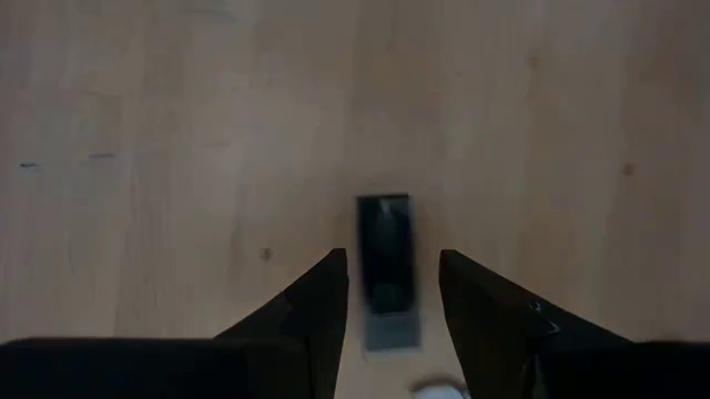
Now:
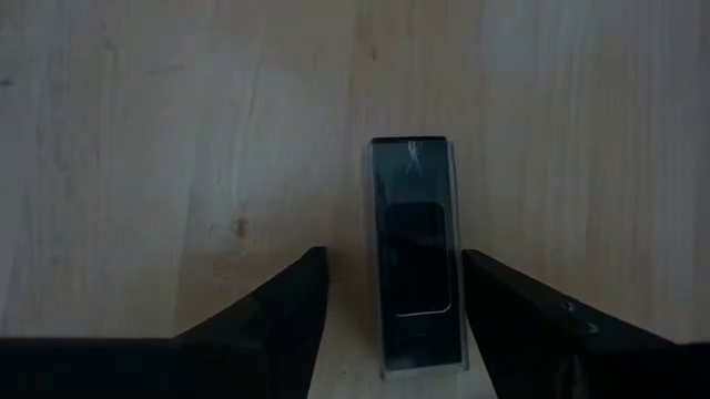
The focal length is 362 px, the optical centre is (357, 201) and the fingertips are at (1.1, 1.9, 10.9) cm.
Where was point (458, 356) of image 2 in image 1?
[415, 342]
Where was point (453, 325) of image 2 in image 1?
[411, 322]
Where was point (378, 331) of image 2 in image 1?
[362, 326]
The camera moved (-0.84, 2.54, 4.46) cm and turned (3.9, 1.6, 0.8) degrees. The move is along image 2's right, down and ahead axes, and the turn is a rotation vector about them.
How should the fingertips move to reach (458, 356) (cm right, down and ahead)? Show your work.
In image 1: (415, 342)
Lens distortion: small
Corrected for the turn = (415, 342) rotated by (-3.9, -1.6, -0.8) degrees = (408, 370)
Parallax in x = 408 − 458 = -50 px
Pixels from centre = 408 − 357 = 51 px
Depth = (focal length × move right − pixels from centre × move ahead) / parallax = (362 × (-0.84) − 51 × 4.46) / (-50) = (-304.08 − 227.46) / (-50) = -531.54 / (-50) = 10.6 cm
Right of the camera = (x − centre x) × depth / focal length = (458 − 357) × 10.6 / 362 = 3.0 cm
Down from the camera = (y − centre y) × depth / focal length = (356 − 201) × 10.6 / 362 = 4.5 cm
From the fingertips = (right, down, depth) − fingertips = (3.0, 4.5, 10.6) − (1.1, 1.9, 10.9) = (1.9, 2.6, -0.3) cm
Would the fingertips close on that exact spot? no
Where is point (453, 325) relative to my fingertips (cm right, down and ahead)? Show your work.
In image 1: (411, 322)
Lens distortion: small
Corrected for the turn = (411, 322) rotated by (-3.9, -1.6, -0.8) degrees = (404, 349)
Parallax in x = 404 − 453 = -49 px
Pixels from centre = 404 − 357 = 47 px
Depth = (focal length × move right − pixels from centre × move ahead) / parallax = (362 × (-0.84) − 47 × 4.46) / (-49) = (-304.08 − 209.62) / (-49) = -513.7 / (-49) = 10.5 cm
Right of the camera = (x − centre x) × depth / focal length = (453 − 357) × 10.5 / 362 = 2.8 cm
Down from the camera = (y − centre y) × depth / focal length = (325 − 201) × 10.5 / 362 = 3.6 cm
From the fingertips = (right, down, depth) − fingertips = (2.8, 3.6, 10.5) − (1.1, 1.9, 10.9) = (1.7, 1.7, -0.4) cm
Would the fingertips close on that exact spot? maybe
